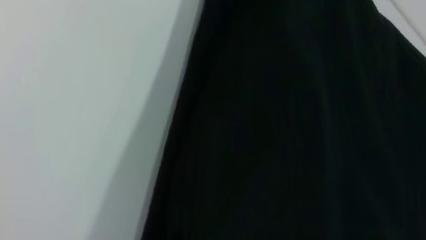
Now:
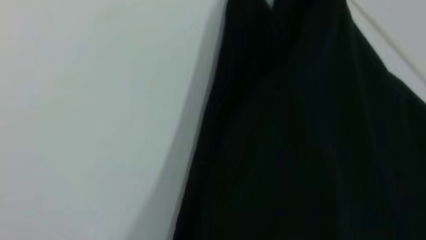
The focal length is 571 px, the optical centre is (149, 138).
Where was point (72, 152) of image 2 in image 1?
[58, 74]
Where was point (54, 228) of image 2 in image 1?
[39, 148]
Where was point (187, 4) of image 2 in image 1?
out of view
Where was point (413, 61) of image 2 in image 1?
[402, 5]
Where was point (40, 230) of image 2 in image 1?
[26, 149]
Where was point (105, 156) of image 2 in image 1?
[92, 80]
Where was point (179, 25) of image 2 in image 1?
out of view
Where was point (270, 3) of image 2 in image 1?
out of view
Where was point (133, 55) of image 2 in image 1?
out of view
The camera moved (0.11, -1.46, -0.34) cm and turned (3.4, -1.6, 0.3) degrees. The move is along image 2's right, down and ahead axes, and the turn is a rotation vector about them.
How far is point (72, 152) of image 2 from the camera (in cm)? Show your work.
Same point in image 1: (58, 74)
Lens distortion: small
Without the rotation = (58, 74) rotated by (-3.4, 1.6, -0.3) degrees = (74, 109)
Parallax in y = 109 − 152 = -43 px
Pixels from centre = 109 − 138 = -29 px
Depth = (focal length × move down − pixels from centre × move ahead) ÷ parallax = (571 × (-1.46) − (-29) × (-0.34)) ÷ (-43) = (-833.66 − 9.86) ÷ (-43) = -843.52 ÷ (-43) = 19.6 cm
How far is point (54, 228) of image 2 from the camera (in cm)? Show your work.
Same point in image 1: (39, 148)
Lens distortion: small
Without the rotation = (39, 148) rotated by (-3.4, 1.6, -0.3) degrees = (55, 182)
Parallax in y = 182 − 228 = -46 px
Pixels from centre = 182 − 138 = 44 px
Depth = (focal length × move down − pixels from centre × move ahead) ÷ parallax = (571 × (-1.46) − 44 × (-0.34)) ÷ (-46) = (-833.66 − (-14.96)) ÷ (-46) = -818.7 ÷ (-46) = 17.8 cm
